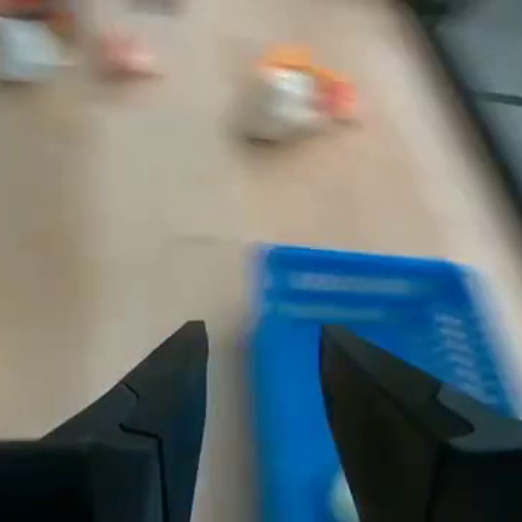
Prompt: Tell me the distance between the camera and the blue basket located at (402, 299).
Response: about 9.6 in

Prompt: To get my fingers lined up with the blue basket, which way and how far do I move sideways?
Response: right 3.3 in

